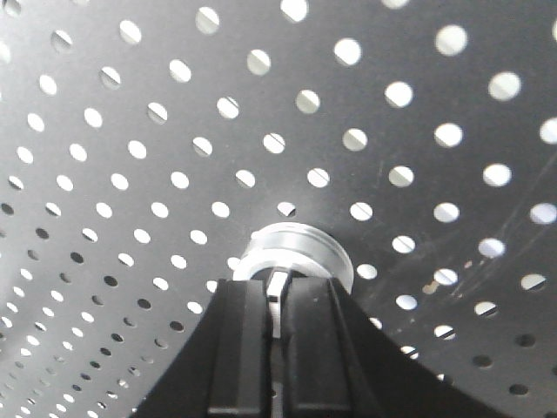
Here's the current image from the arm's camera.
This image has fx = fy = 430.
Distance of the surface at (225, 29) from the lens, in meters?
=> 0.121 metres
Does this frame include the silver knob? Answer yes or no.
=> yes
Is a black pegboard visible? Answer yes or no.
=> yes
